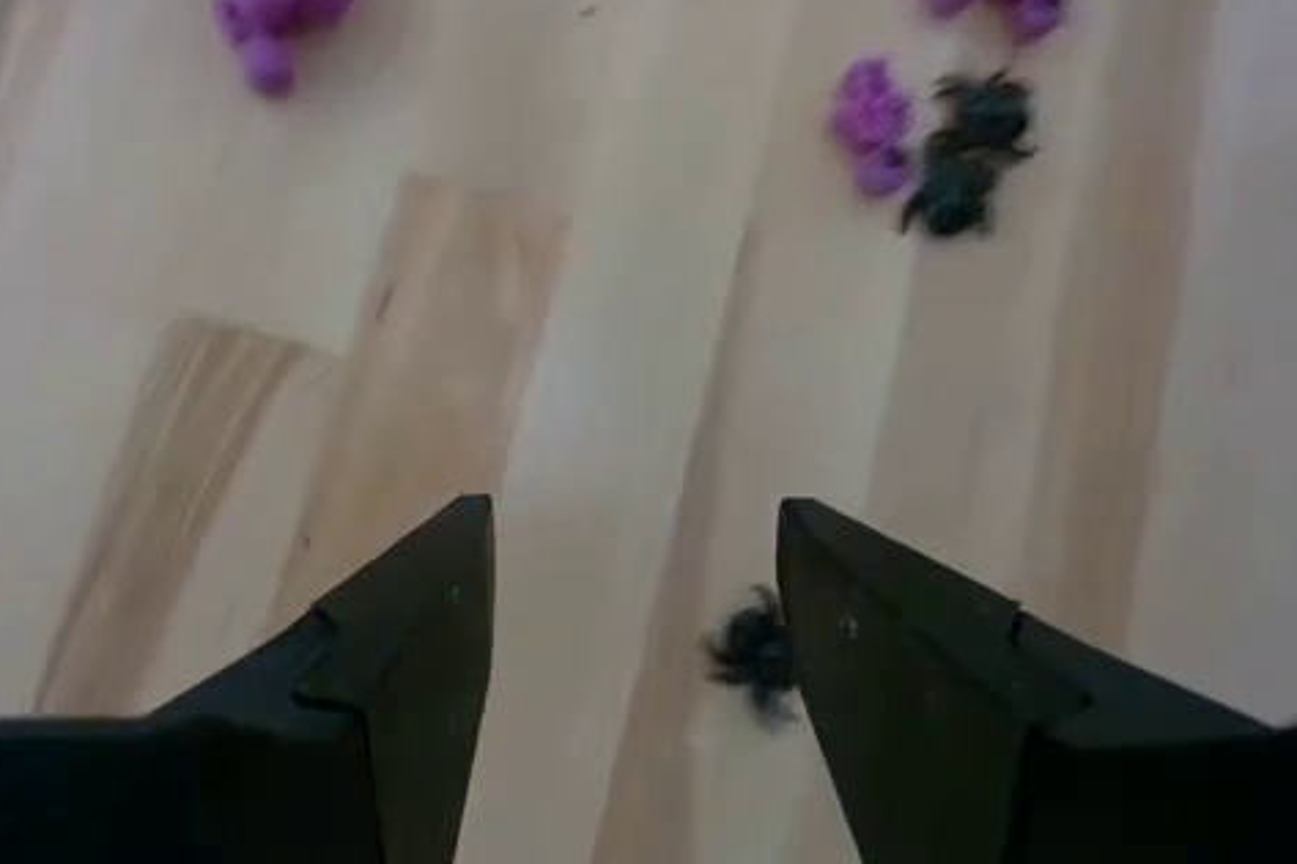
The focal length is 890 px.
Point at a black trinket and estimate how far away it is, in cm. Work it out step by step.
Pixel: (752, 654)
Edges: (741, 607), (761, 721)
Size in pixels = √((761 - 741)² + (721 - 607)²) = 116 px
Real size ≈ 2.8 cm
Depth = focal length × real size / size in pixels = 890 × 2.8 / 116 = 21.5 cm
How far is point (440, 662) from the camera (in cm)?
7.5
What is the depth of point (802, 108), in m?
0.234
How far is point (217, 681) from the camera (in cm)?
6.2
